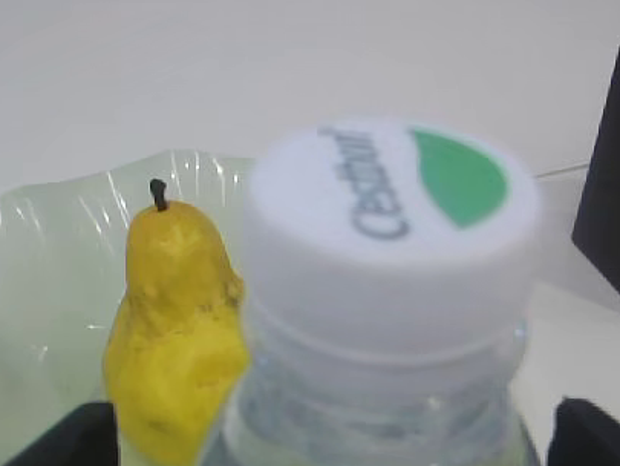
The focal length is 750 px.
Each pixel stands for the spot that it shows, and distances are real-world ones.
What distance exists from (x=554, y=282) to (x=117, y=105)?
318 millimetres

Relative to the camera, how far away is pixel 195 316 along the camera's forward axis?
0.768 feet

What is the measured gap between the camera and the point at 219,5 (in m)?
0.703

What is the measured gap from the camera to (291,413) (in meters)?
0.080

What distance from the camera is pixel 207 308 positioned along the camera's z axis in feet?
0.775

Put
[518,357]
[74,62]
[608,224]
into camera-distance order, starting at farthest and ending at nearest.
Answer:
[74,62] > [608,224] > [518,357]

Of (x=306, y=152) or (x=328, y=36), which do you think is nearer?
(x=306, y=152)

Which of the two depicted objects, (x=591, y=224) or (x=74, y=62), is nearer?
(x=591, y=224)

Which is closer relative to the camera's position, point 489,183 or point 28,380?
point 489,183

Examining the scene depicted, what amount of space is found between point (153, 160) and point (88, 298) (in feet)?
0.221

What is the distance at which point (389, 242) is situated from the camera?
0.069 metres

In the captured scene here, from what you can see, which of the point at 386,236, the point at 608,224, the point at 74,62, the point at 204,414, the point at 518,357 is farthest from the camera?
the point at 74,62

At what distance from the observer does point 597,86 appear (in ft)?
1.834

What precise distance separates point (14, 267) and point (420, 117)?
0.299 m

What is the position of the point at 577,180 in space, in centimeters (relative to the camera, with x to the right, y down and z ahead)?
(15.7, -3.1, 44.2)

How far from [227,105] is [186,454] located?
1.083 ft

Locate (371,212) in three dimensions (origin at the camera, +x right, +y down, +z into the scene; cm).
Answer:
(0.6, -0.2, 7.3)

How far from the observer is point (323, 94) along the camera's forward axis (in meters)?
0.544

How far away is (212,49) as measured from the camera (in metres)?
0.612

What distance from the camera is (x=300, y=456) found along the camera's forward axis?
82 millimetres

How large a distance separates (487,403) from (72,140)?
1.441 ft

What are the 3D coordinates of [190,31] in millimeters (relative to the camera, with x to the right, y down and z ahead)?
(-101, -171, 648)
